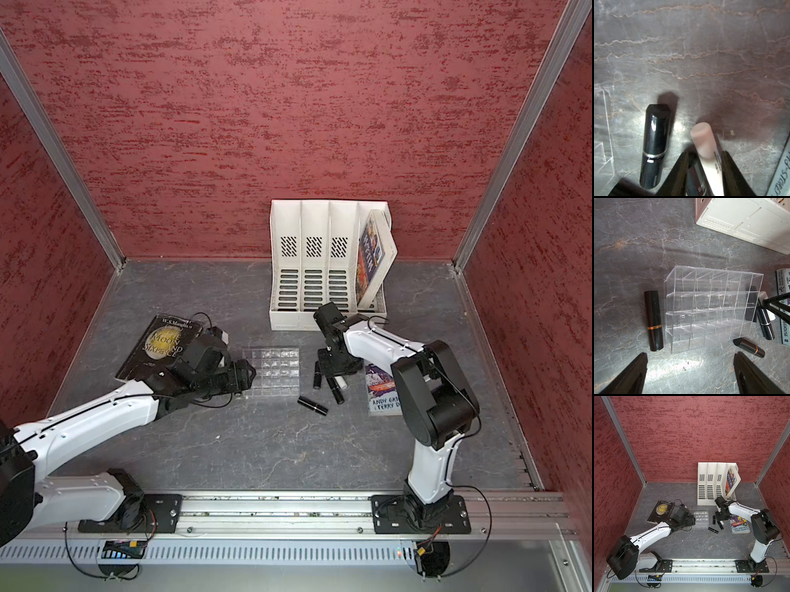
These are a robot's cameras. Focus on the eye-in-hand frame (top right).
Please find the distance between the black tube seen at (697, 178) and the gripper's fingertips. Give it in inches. It measures 1.0in.
